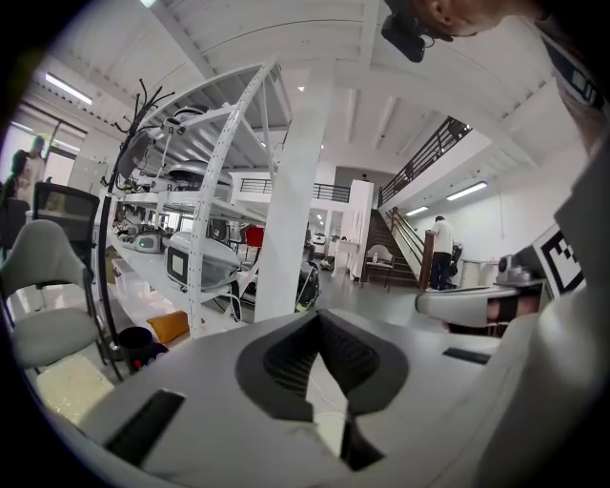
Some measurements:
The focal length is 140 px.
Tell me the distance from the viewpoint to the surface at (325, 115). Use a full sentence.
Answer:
Looking through the camera, the surface at (325, 115) is about 35 inches away.
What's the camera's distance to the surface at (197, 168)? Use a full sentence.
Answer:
Relative to the camera, the surface at (197, 168) sits at a depth of 24 inches.
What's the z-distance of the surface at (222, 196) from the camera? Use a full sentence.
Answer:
In camera coordinates, the surface at (222, 196) has a depth of 30 inches.
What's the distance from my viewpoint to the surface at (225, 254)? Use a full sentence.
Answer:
The z-distance from the camera to the surface at (225, 254) is 25 inches.
